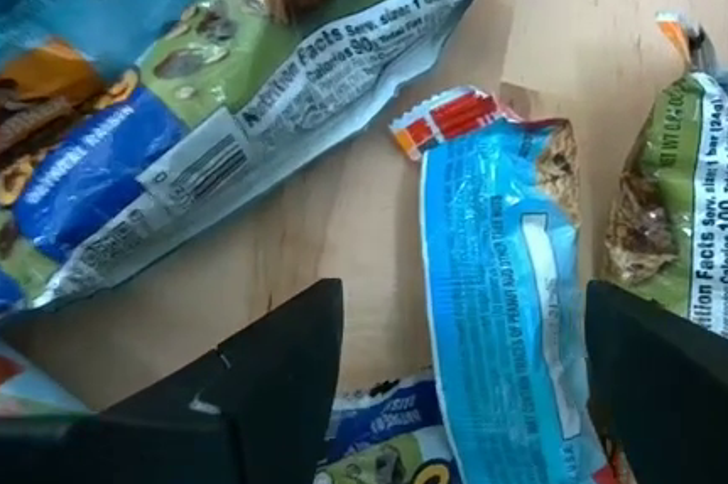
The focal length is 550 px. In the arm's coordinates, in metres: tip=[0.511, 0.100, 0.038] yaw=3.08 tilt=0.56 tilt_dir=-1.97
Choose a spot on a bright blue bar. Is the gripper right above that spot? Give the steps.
Bright blue bar: at (499, 279)
Where the gripper would land: (465, 302)
Offset right in the image ~ 0.006 m
Offset up in the image ~ 0.004 m
Image right, in the arm's axes = (cos(yaw), sin(yaw)) = (cos(3.08), sin(3.08)) = (-0.998, 0.062)
Image up, in the arm's axes = (-sin(yaw), cos(yaw)) = (-0.062, -0.998)
Move = offset right * image right + offset up * image up = 0.006 * (-0.998, 0.062) + 0.004 * (-0.062, -0.998) = (-0.006, -0.004) m
Target = tip + move = (0.511, 0.100) + (-0.006, -0.004) = (0.505, 0.096) m
Length of the move = sqrt((-0.006)**2 + (-0.004)**2) = 0.007 m
Lined up (within 0.02 m)? 0.007 < 0.02, so yes
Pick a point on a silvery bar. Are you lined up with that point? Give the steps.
Silvery bar: at (706, 220)
Where the gripper would land: (465, 302)
Offset right in the image ~ 0.054 m
Offset up in the image ~ 0.017 m
Image right, in the arm's axes = (cos(yaw), sin(yaw)) = (cos(3.08), sin(3.08)) = (-0.998, 0.062)
Image up, in the arm's axes = (-sin(yaw), cos(yaw)) = (-0.062, -0.998)
Move = offset right * image right + offset up * image up = 0.054 * (-0.998, 0.062) + 0.017 * (-0.062, -0.998) = (-0.055, -0.014) m
Target = tip + move = (0.511, 0.100) + (-0.055, -0.014) = (0.456, 0.086) m
Length of the move = sqrt((-0.055)**2 + (-0.014)**2) = 0.057 m
Lined up (within 0.02 m)? 0.057 >= 0.02, so no
